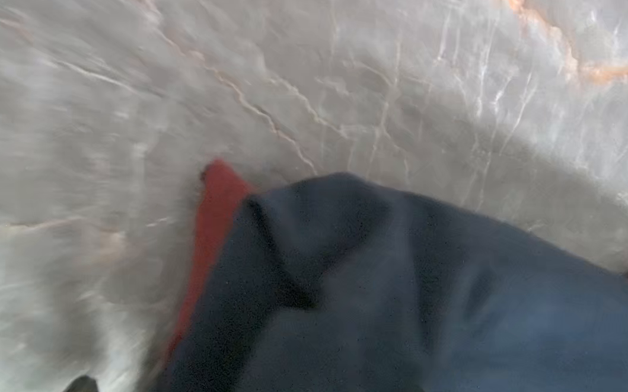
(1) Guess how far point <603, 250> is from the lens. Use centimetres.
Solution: 18.6 centimetres.
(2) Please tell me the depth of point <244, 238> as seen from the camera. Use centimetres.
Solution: 10.7 centimetres.
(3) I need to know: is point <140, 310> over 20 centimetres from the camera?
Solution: No.
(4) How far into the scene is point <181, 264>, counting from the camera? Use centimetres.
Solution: 10.5 centimetres.
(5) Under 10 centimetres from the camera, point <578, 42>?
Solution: No.
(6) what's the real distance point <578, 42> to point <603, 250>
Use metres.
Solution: 0.079 metres.
